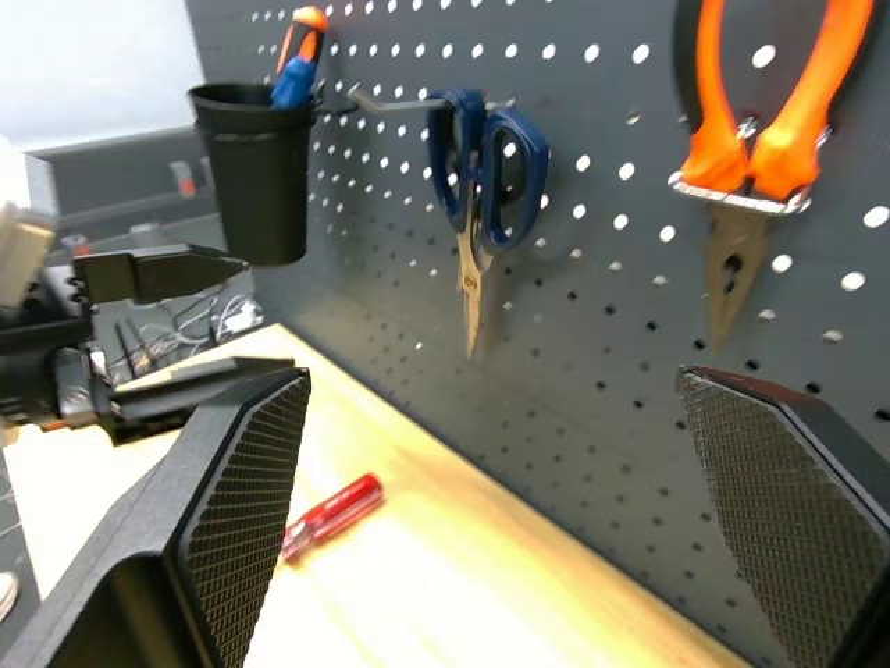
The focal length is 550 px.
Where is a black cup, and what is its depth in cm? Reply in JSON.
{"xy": [255, 142], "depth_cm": 33.8}
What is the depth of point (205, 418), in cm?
7.8
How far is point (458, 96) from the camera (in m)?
0.280
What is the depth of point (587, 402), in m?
0.318
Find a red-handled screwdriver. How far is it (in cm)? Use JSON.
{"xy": [359, 497], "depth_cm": 40.6}
